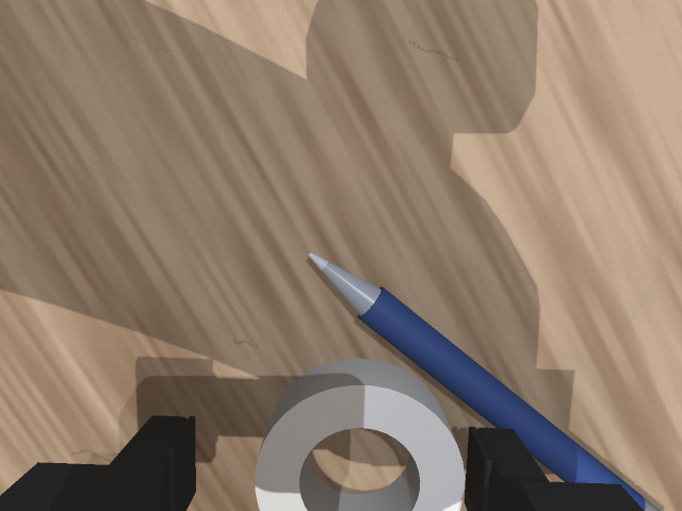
The camera is separated from the marker at (470, 380) by 13.8 centimeters.
The Euclidean distance from the spot at pixel (110, 447) to the marker at (470, 380) measures 10.9 centimeters.
The spot at pixel (615, 133) lies at a distance from the spot at pixel (412, 164) of about 5.5 centimeters.
The spot at pixel (110, 447) sits 15.4 centimeters from the camera.
In camera coordinates, the spot at pixel (161, 169) has a depth of 14.0 centimeters.
From where the picture was taken, the spot at pixel (275, 69) is about 13.6 centimeters away.
By my estimate, the spot at pixel (216, 274) is 14.5 centimeters from the camera.
